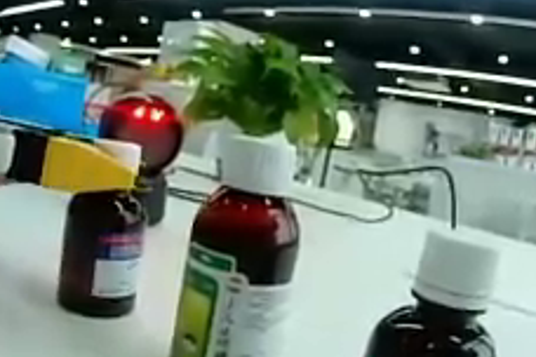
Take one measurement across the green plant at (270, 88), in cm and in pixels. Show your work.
Actual size ≈ 32.1 cm
Edges: (180, 64), (337, 106)
Size in pixels = √((337 − 180)² + (106 − 64)²) = 163 px
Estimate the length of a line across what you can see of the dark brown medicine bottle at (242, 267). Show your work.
Actual size ≈ 4.4 cm
Edges: (189, 258), (293, 277)
Size in pixels = √((293 − 189)² + (277 − 258)²) = 106 px
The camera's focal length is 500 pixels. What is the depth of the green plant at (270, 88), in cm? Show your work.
Depth = focal length × actual size ÷ size in pixels = 500 × 32.1 ÷ 163 = 98.5 cm
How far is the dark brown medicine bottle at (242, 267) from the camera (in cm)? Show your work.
Depth = focal length × actual size ÷ size in pixels = 500 × 4.4 ÷ 106 = 20.8 cm
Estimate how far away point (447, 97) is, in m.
4.781
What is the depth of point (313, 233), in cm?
63.6
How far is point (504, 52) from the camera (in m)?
4.754
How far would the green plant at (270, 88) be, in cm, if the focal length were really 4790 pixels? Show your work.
Depth = focal length × actual size ÷ size in pixels = 4790 × 32.1 ÷ 163 = 943.3 cm
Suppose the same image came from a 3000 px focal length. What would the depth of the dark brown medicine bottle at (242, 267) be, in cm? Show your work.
Depth = focal length × actual size ÷ size in pixels = 3000 × 4.4 ÷ 106 = 124.5 cm
